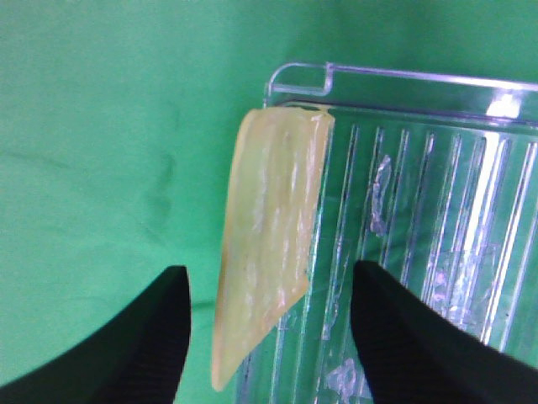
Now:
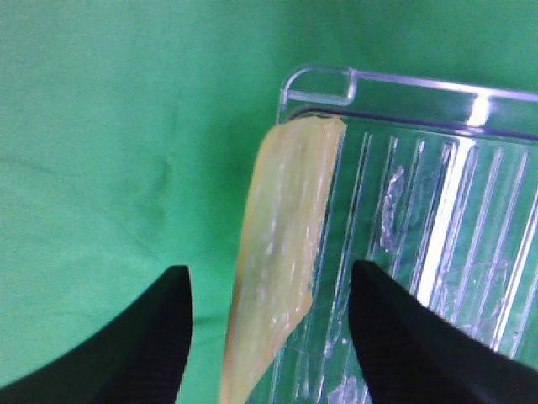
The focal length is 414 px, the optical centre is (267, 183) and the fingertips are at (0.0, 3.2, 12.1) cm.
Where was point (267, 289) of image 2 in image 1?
[258, 265]
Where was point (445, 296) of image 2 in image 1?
[436, 279]
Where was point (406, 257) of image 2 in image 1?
[396, 242]
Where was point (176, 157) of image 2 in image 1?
[180, 152]
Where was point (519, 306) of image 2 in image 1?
[510, 289]
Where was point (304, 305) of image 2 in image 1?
[301, 288]
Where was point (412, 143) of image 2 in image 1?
[397, 133]
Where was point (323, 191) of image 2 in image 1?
[315, 180]
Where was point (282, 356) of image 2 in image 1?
[283, 337]
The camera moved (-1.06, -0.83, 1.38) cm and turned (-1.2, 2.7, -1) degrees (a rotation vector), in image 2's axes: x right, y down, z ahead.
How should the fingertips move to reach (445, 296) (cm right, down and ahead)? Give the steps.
Match in image 1: (436, 279)
Lens distortion: small
With the camera's turn undone = (436, 279) rotated by (1.2, -2.7, 1) degrees = (411, 271)
Disparity in x = 411 − 445 = -34 px
Pixels from centre = 411 − 267 = 144 px
Depth = (focal length × move right − pixels from centre × move ahead) / disparity = (414 × (-1.06) − 144 × 1.38) / (-34) = (-438.84 − 198.72) / (-34) = -637.56 / (-34) = 18.8 cm
Right of the camera = (x − centre x) × depth / focal length = (445 − 267) × 18.8 / 414 = 8.1 cm
Down from the camera = (y − centre y) × depth / focal length = (296 − 183) × 18.8 / 414 = 5.1 cm
From the fingertips = (right, down, depth) − fingertips = (8.1, 5.1, 18.8) − (0.0, 3.2, 12.1) = (8.1, 1.9, 6.7) cm
Would the fingertips close on that exact spot? no
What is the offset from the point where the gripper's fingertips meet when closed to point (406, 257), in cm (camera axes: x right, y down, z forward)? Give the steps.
Match in image 1: (396, 242)
Lens distortion: small
With the camera's turn undone = (396, 242) rotated by (1.2, -2.7, 1) degrees = (374, 234)
Disparity in x = 374 − 406 = -32 px
Pixels from centre = 374 − 267 = 107 px
Depth = (focal length × move right − pixels from centre × move ahead) / disparity = (414 × (-1.06) − 107 × 1.38) / (-32) = (-438.84 − 147.66) / (-32) = -586.5 / (-32) = 18.3 cm
Right of the camera = (x − centre x) × depth / focal length = (406 − 267) × 18.3 / 414 = 6.1 cm
Down from the camera = (y − centre y) × depth / focal length = (257 − 183) × 18.3 / 414 = 3.3 cm
From the fingertips = (right, down, depth) − fingertips = (6.1, 3.3, 18.3) − (0.0, 3.2, 12.1) = (6.1, 0.1, 6.2) cm
Would the fingertips close on that exact spot? no
